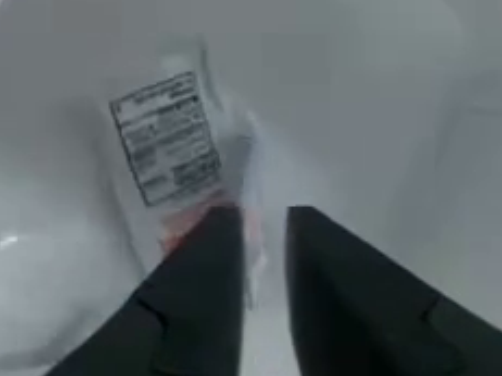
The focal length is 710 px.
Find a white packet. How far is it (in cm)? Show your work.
Position in the image: (179, 140)
Endpoints: (114, 182), (255, 169)
Size in pixels = √((255 - 114)² + (182 - 169)²) = 142 px
Real size ≈ 3.5 cm
Depth = focal length · real size / size in pixels = 710 · 3.5 / 142 = 17.5 cm
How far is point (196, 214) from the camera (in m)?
0.165
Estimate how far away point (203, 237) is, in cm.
9.1
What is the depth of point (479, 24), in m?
0.189
